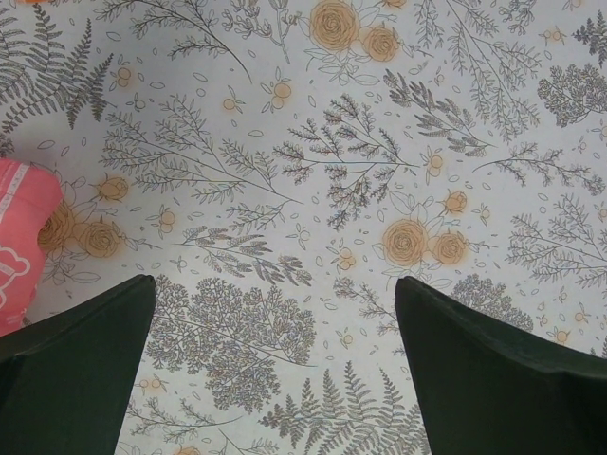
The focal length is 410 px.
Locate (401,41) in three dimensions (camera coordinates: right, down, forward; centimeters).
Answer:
(7.8, -14.9, 33.0)

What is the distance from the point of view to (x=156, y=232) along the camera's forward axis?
0.990 ft

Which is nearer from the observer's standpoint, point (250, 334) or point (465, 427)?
point (465, 427)

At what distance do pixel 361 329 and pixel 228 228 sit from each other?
0.453 ft

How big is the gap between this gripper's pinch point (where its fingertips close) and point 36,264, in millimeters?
188

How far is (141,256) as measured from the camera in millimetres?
301

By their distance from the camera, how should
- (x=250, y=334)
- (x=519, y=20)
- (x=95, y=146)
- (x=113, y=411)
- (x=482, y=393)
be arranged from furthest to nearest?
(x=519, y=20) → (x=250, y=334) → (x=95, y=146) → (x=113, y=411) → (x=482, y=393)

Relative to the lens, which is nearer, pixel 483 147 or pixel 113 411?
pixel 113 411

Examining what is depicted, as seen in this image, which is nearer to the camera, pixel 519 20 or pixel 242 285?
pixel 242 285

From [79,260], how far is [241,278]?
0.121 m

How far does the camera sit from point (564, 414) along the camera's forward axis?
6.4cm

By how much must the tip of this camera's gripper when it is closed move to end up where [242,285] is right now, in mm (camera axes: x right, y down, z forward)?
(-38, 25, 170)

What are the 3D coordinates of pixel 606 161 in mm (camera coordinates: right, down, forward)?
(270, -59, 376)

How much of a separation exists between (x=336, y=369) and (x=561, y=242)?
0.231 metres

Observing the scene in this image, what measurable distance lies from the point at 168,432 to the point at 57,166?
221 mm

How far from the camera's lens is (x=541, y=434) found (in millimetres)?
70

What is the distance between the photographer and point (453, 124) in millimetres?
344

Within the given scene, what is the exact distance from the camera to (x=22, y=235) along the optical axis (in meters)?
0.234

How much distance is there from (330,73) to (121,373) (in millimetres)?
271

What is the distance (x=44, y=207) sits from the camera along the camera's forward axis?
9.51 inches

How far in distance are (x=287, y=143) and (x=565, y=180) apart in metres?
0.249

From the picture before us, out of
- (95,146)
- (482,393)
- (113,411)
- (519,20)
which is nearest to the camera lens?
(482,393)

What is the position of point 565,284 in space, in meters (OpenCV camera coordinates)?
(0.236, 0.052, 0.378)

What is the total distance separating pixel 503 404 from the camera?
81 mm

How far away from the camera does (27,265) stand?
24.4cm

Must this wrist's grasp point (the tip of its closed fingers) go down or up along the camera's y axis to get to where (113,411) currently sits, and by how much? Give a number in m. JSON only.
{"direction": "down", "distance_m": 0.031}

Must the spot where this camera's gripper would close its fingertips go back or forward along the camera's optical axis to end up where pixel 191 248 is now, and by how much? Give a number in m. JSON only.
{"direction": "forward", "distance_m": 0.159}
